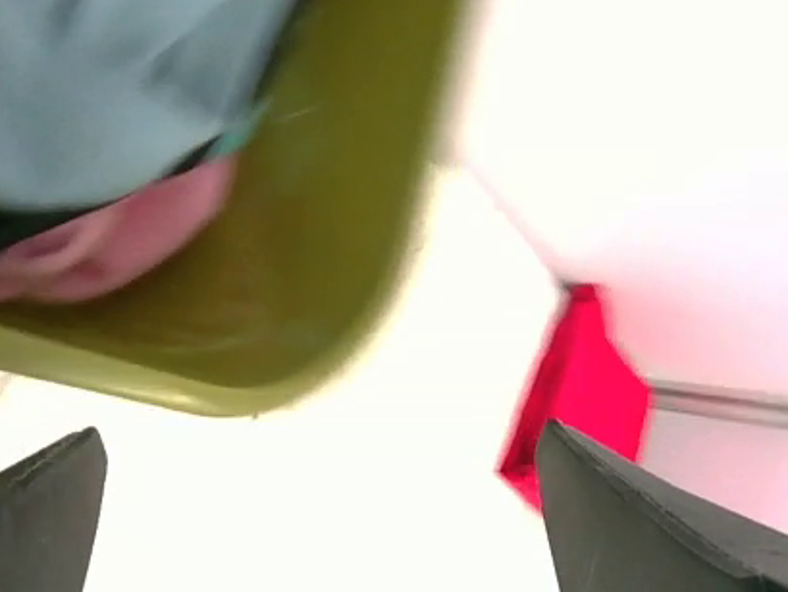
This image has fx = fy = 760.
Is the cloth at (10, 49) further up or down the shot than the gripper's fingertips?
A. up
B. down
A. up
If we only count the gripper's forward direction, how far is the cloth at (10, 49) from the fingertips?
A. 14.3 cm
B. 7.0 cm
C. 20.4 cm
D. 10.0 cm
D. 10.0 cm
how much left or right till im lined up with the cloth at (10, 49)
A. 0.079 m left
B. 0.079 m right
A. 0.079 m left
